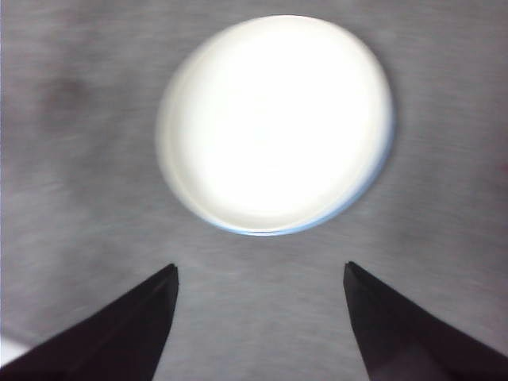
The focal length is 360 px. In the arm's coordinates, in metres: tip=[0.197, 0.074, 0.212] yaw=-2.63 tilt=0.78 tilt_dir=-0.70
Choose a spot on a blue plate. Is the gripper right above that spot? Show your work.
Blue plate: pixel (262, 231)
Spot straight below the gripper: (335, 301)
Offset right in the picture ≈ -0.056 m
Offset up in the picture ≈ 0.057 m
Picture right, in the arm's axes = (cos(yaw), sin(yaw)) = (cos(-2.63), sin(-2.63)) = (-0.872, -0.490)
Picture up, in the arm's axes = (-sin(yaw), cos(yaw)) = (0.490, -0.872)
Move = offset right · picture right + offset up · picture up = -0.056 · (-0.872, -0.490) + 0.057 · (0.490, -0.872) = (0.077, -0.022) m
Goal = tip + move = (0.197, 0.074) + (0.077, -0.022) = (0.274, 0.052) m
Length of the move = √(0.077² + (-0.022)²) = 0.080 m
Lined up (within 0.02 m)? 0.080 ≥ 0.02, so no
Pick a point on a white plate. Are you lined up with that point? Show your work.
White plate: pixel (275, 124)
Spot straight below the gripper: (335, 301)
Offset right in the picture ≈ -0.047 m
Offset up in the picture ≈ 0.164 m
Picture right, in the arm's axes = (cos(yaw), sin(yaw)) = (cos(-2.63), sin(-2.63)) = (-0.872, -0.490)
Picture up, in the arm's axes = (-sin(yaw), cos(yaw)) = (0.490, -0.872)
Move = offset right · picture right + offset up · picture up = -0.047 · (-0.872, -0.490) + 0.164 · (0.490, -0.872) = (0.121, -0.120) m
Goal = tip + move = (0.197, 0.074) + (0.121, -0.120) = (0.318, -0.046) m
Length of the move = √(0.121² + (-0.120)²) = 0.170 m
Lined up (within 0.02 m)? 0.170 ≥ 0.02, so no
